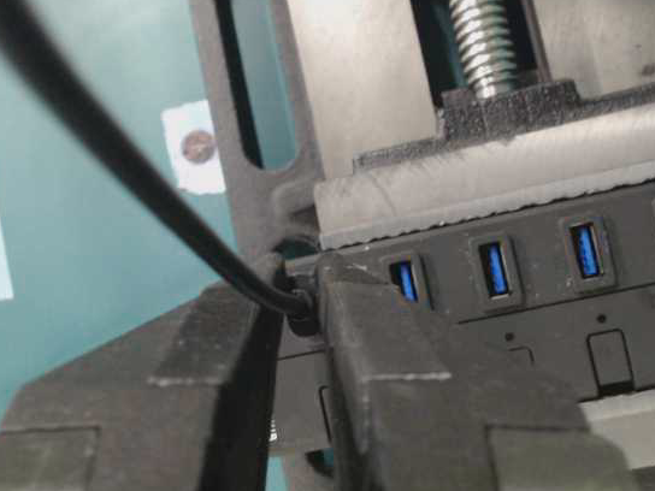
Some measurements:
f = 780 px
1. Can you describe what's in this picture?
A dark gripper is around a cable at the end of a black USB hub, which is held against the jaw of a metal vise on a teal surface.
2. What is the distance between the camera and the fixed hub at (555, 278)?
around 17.9 cm
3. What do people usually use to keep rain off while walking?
An umbrella.
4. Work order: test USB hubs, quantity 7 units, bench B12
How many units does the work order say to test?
The work order says to test 7 units.
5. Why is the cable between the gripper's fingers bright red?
It isn't red; the cable is black.
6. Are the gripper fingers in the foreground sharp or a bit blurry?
A bit blurry.
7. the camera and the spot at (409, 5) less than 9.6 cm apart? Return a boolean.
false
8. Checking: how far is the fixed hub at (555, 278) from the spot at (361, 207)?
around 4.8 cm
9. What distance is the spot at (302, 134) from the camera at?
around 23.6 cm
